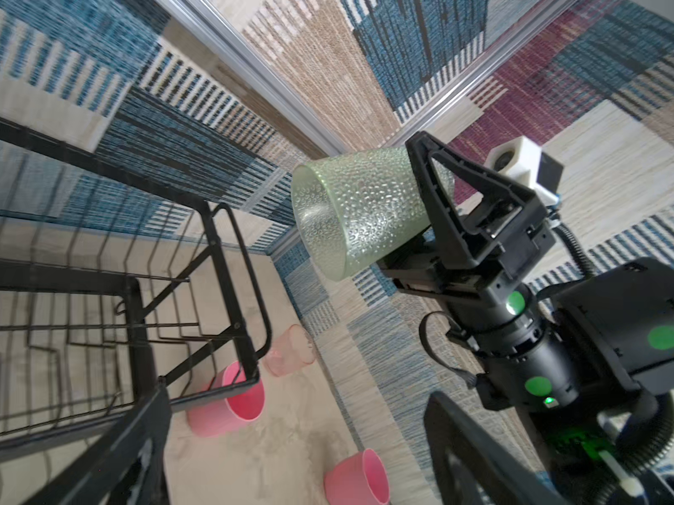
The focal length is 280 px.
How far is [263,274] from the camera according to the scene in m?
0.78

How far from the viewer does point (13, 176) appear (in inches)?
12.65

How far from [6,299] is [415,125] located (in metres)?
0.82

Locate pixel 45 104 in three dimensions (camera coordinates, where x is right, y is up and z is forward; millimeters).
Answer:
(-353, 168, 290)

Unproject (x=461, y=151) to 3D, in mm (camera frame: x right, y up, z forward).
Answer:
(285, 224, 709)

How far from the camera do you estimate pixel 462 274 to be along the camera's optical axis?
198 mm

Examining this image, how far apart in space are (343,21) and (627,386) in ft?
1.59

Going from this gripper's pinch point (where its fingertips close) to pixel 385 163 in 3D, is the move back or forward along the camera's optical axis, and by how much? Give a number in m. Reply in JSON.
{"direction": "forward", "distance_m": 0.088}

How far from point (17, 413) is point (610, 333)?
0.51m

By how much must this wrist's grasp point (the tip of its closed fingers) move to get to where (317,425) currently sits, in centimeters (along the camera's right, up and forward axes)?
(-3.4, -31.0, 54.2)

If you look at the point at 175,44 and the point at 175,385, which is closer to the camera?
the point at 175,44

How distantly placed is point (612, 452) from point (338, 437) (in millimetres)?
566

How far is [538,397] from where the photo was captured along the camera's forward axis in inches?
8.92

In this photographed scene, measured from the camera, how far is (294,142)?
57.7 cm

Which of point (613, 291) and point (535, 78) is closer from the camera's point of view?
point (613, 291)

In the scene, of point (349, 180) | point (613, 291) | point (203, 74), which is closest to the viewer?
point (349, 180)

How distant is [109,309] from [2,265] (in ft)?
0.47

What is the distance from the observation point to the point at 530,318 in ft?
0.71

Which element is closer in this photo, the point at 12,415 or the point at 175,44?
the point at 12,415

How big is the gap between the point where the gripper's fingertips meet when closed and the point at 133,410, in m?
0.05

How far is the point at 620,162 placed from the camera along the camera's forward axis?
596 mm

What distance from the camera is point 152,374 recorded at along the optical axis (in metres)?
0.34

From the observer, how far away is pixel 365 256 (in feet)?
0.58

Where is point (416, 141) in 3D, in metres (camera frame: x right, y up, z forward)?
(0.048, 0.066, 0.186)

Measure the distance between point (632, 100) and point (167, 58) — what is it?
0.80m

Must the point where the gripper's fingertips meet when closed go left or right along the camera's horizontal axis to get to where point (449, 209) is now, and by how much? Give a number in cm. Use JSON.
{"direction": "right", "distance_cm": 8.0}

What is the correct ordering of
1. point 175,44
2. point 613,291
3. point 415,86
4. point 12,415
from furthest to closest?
point 415,86 → point 175,44 → point 12,415 → point 613,291
